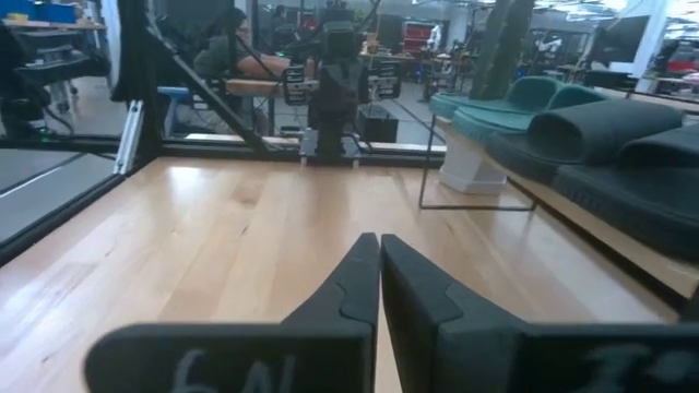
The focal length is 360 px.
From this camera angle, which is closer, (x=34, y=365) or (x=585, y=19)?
(x=34, y=365)

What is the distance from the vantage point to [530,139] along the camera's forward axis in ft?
0.98

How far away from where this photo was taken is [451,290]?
7.1 centimetres

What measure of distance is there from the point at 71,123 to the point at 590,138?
0.90 m

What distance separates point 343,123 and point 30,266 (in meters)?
0.52

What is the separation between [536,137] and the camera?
303mm

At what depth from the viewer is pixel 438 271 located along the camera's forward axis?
0.264ft

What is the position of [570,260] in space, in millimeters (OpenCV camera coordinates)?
(285, 82, 458)

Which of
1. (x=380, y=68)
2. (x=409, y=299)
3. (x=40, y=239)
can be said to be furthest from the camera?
(x=380, y=68)

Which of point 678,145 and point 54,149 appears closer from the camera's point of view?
point 678,145

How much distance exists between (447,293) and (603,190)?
18.3 centimetres

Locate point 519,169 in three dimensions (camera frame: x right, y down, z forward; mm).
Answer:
(125, -20, 262)

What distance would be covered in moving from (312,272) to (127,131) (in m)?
0.48

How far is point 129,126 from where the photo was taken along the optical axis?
647 millimetres

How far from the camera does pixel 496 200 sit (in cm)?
62.2

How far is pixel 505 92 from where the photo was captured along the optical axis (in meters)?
0.59

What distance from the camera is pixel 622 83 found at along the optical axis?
314.0 centimetres

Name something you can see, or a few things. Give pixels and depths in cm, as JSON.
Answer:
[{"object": "black slides", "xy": [612, 154], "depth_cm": 24.5}]
